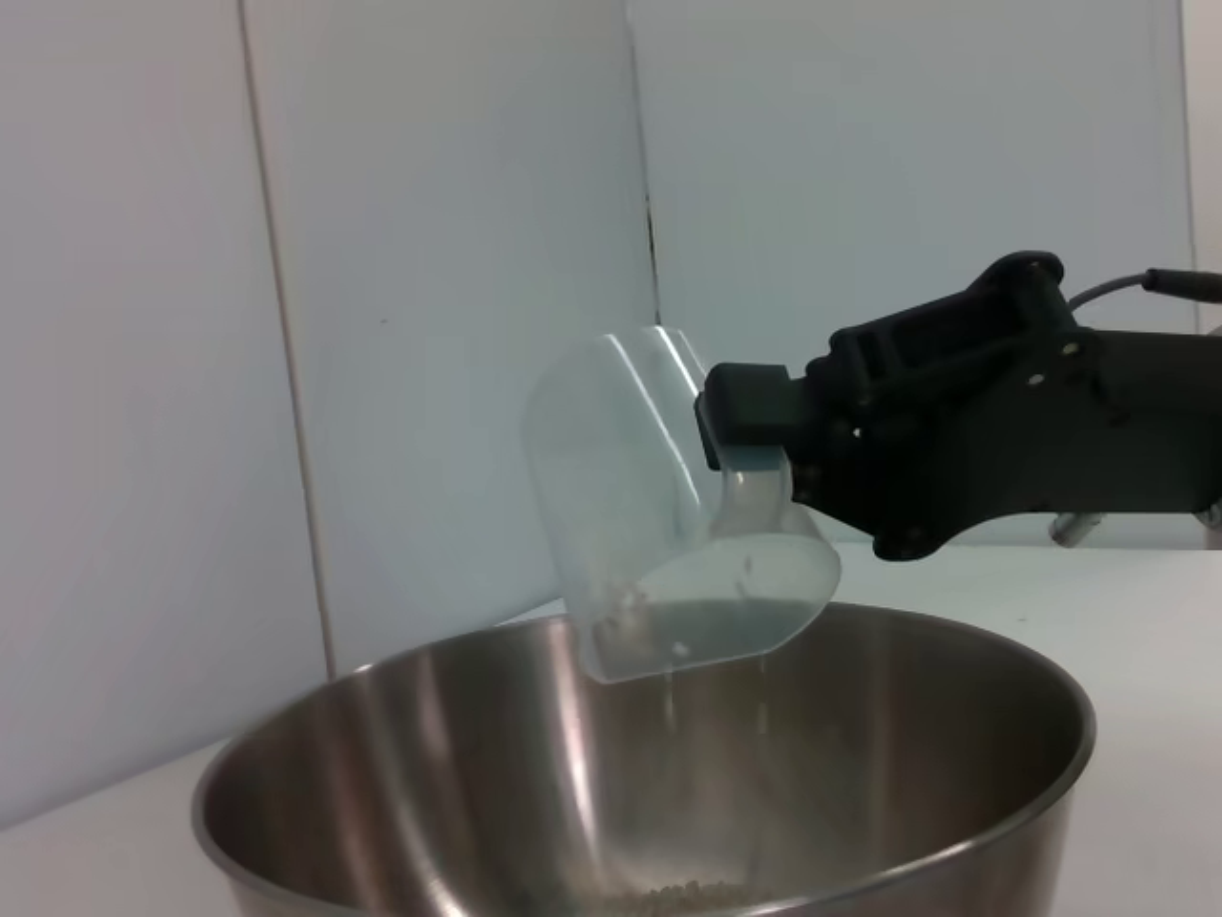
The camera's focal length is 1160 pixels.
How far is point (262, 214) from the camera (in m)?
0.630
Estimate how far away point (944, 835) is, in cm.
33.1
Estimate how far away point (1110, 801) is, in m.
0.424
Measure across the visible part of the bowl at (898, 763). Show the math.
Real size ≈ 21.5 cm
Edge pixels: (214, 760), (1087, 760)
Apparent size = 1087 - 214 = 873 px
